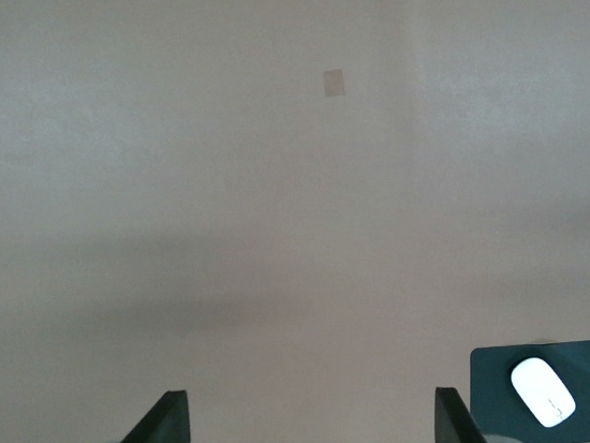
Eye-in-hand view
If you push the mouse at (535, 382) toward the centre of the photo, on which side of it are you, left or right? right
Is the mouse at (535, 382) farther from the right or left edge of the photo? left
